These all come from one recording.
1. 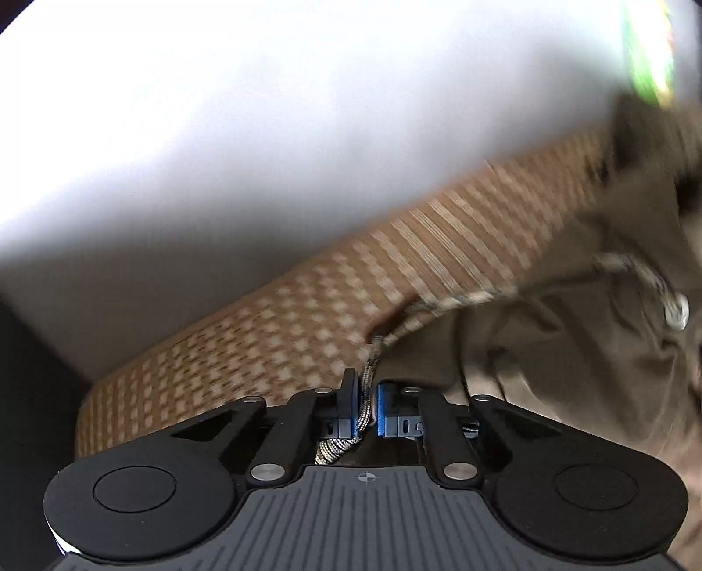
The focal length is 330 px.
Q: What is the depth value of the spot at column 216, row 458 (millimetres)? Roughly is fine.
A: Close to 62 millimeters.
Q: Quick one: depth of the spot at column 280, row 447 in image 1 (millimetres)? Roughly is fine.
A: The depth is 69 millimeters.
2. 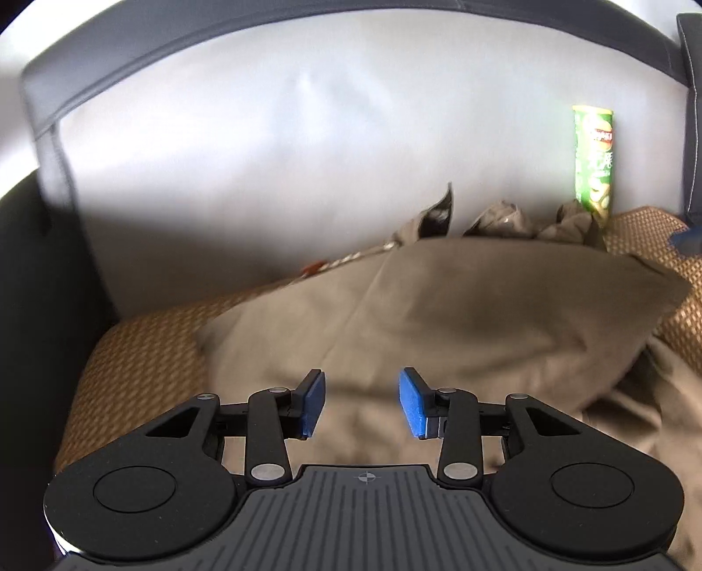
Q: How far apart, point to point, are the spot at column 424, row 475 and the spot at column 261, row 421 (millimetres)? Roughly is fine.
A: Just about 46 millimeters.
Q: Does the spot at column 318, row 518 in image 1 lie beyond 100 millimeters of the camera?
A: no
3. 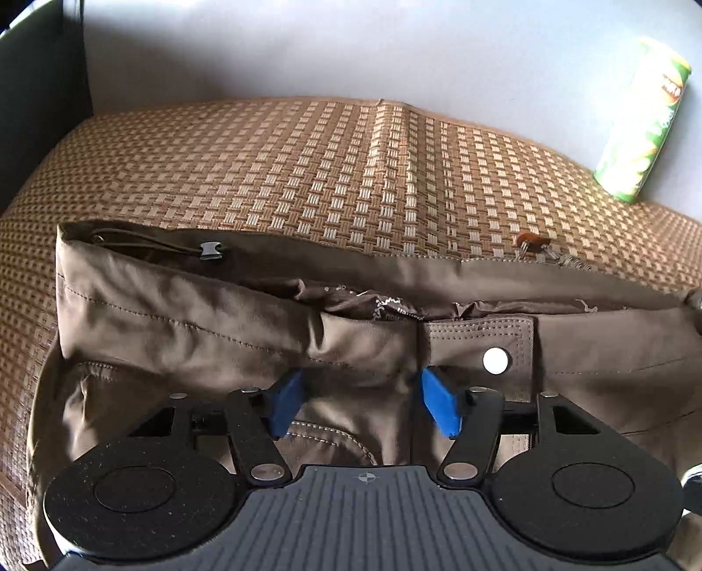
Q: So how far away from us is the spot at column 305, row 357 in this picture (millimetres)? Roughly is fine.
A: The spot at column 305, row 357 sits about 149 millimeters away.
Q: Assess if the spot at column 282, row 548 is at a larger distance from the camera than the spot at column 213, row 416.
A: no
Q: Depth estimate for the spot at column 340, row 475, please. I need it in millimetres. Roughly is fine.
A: Roughly 60 millimeters from the viewpoint.
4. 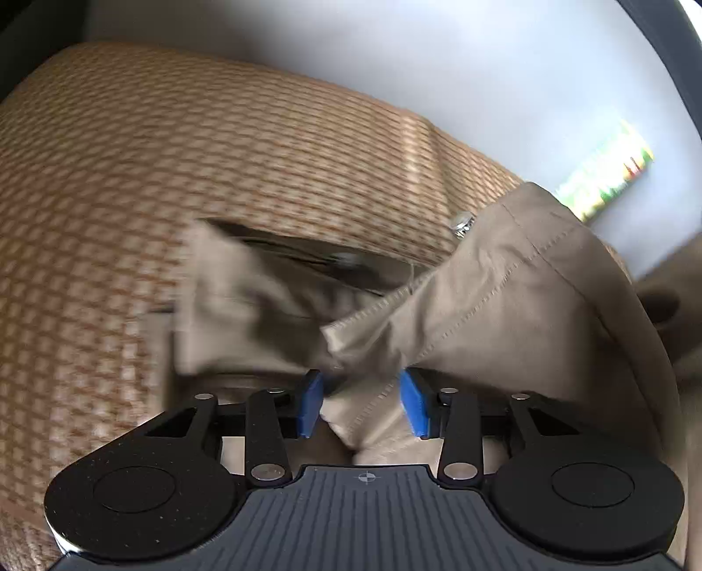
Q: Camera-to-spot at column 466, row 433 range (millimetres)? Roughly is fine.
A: Around 74 millimeters.
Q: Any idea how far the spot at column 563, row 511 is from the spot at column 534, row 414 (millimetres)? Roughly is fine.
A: Roughly 43 millimeters in a straight line.
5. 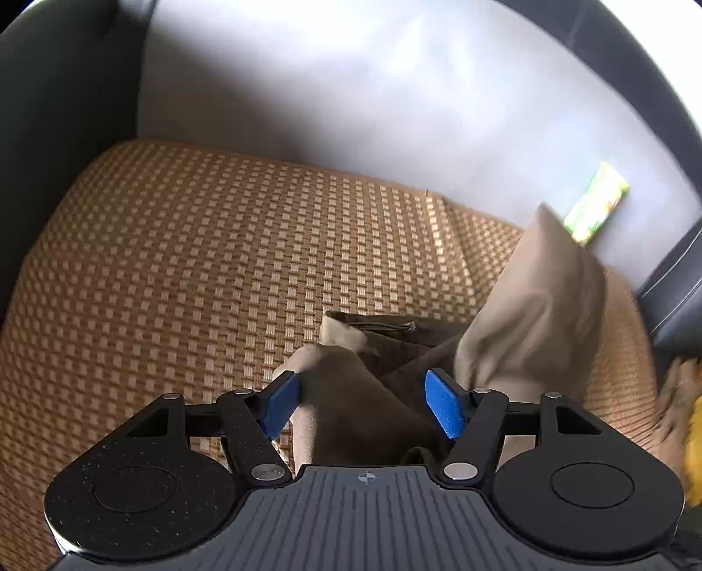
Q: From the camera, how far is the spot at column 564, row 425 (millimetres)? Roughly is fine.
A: 78 millimeters or so.
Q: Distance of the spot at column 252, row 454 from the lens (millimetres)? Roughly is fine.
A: I'd estimate 66 millimeters.
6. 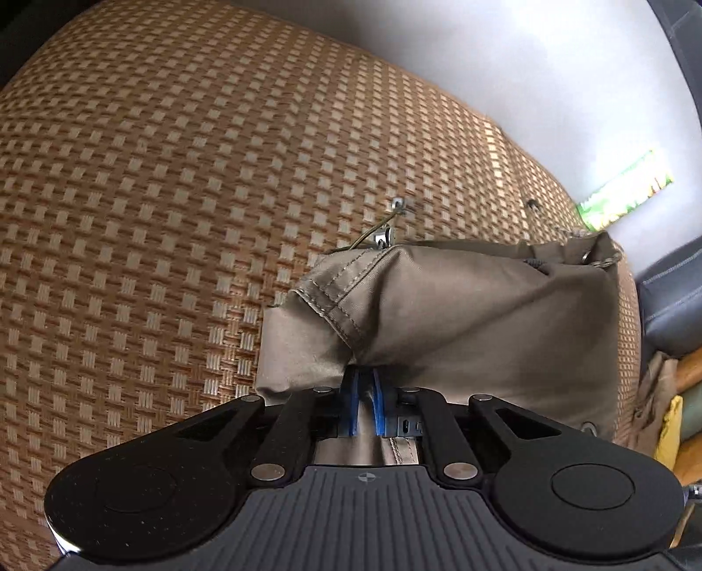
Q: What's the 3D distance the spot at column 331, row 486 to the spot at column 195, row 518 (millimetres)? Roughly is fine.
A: About 27 millimeters, straight-line.
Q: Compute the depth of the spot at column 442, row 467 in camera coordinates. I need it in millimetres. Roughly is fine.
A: It's roughly 60 millimeters from the lens.
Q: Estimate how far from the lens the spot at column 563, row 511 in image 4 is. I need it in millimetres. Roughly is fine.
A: Roughly 42 millimeters from the viewpoint.
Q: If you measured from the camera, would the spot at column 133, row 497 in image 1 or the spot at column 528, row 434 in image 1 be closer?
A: The spot at column 133, row 497 in image 1 sits closer.
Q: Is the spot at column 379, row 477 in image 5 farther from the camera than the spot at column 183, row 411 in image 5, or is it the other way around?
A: the spot at column 183, row 411 in image 5
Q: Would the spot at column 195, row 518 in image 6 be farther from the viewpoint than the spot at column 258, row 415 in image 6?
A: no
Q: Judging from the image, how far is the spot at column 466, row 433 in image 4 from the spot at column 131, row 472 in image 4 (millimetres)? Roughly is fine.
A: Best guess: 79 millimeters.
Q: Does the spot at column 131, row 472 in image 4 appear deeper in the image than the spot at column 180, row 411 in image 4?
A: no
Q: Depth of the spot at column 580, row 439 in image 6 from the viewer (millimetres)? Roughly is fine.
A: Estimated at 62 millimeters.
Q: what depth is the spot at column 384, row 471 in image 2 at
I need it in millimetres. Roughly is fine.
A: Depth: 62 millimeters.
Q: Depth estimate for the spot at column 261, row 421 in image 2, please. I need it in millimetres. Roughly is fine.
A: I'd say 82 millimeters.
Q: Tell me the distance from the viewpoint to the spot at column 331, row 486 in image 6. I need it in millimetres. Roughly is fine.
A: 56 millimeters or so.
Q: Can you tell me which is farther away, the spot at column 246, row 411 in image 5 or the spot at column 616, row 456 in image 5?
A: The spot at column 246, row 411 in image 5 is farther.
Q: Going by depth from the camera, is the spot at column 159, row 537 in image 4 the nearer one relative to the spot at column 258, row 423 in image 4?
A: yes
